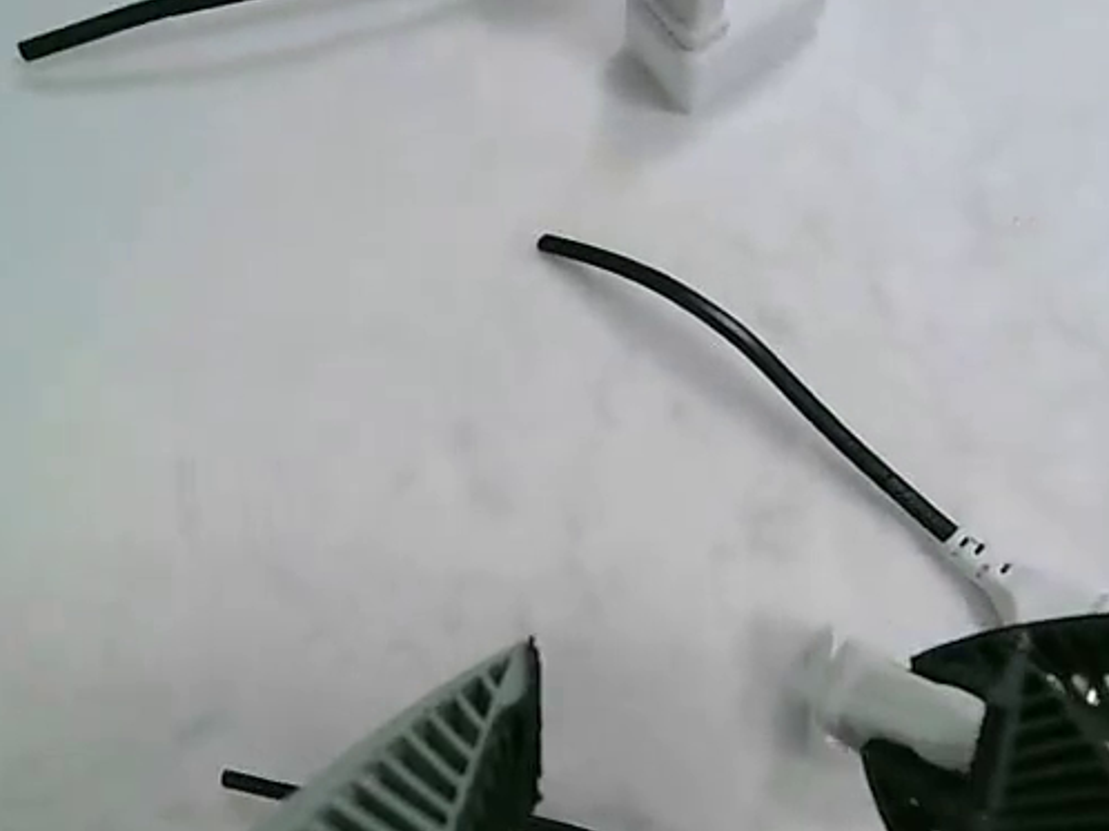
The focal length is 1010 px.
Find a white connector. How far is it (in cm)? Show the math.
Pixel: (715, 23)
Edges: (626, 34), (809, 34)
Size in pixels = 809 − 626 = 183 px
True size ≈ 4.2 cm
Depth = focal length × true size / size in pixels = 1010 × 4.2 / 183 = 23.2 cm
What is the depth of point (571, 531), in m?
0.223
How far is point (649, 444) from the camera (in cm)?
22.5
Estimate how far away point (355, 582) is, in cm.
22.5
